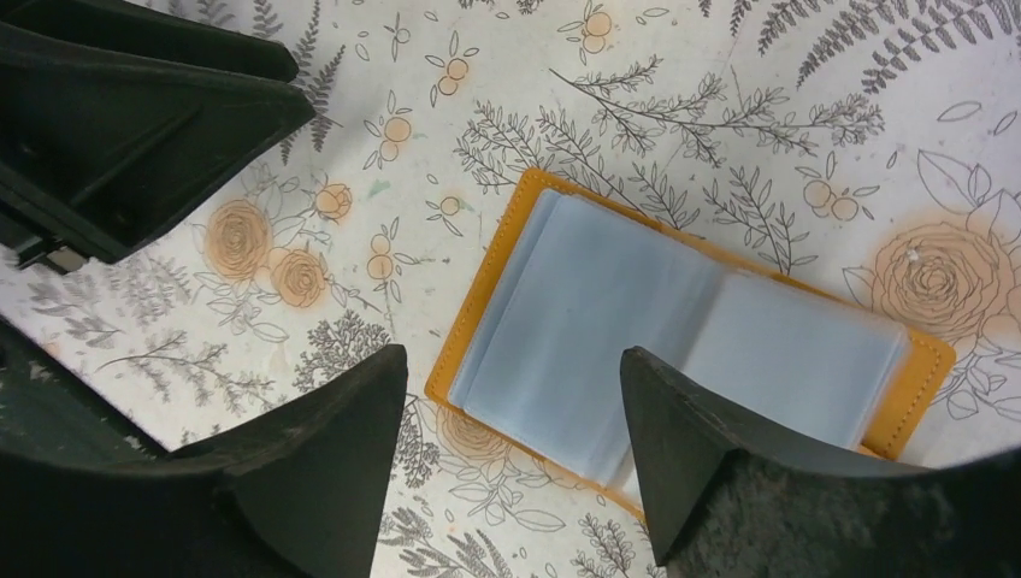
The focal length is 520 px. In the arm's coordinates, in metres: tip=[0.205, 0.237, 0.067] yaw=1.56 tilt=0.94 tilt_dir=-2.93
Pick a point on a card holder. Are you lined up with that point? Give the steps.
Card holder: at (926, 354)
Going straight down, the gripper lands at: (552, 347)
Gap right in the image: about 0.120 m
Gap up in the image: about -0.001 m
Image right, in the arm's axes = (cos(yaw), sin(yaw)) = (cos(1.56), sin(1.56)) = (0.011, 1.000)
Image up, in the arm's axes = (-sin(yaw), cos(yaw)) = (-1.000, 0.011)
Move = gap right * image right + gap up * image up = 0.120 * (0.011, 1.000) + (-0.001) * (-1.000, 0.011) = (0.002, 0.120) m
New position = tip + move = (0.205, 0.237) + (0.002, 0.120) = (0.207, 0.357) m
Length of the move = sqrt(0.002^2 + 0.120^2) = 0.120 m
Lined up (within 0.02 m)? 0.120 >= 0.02, so no
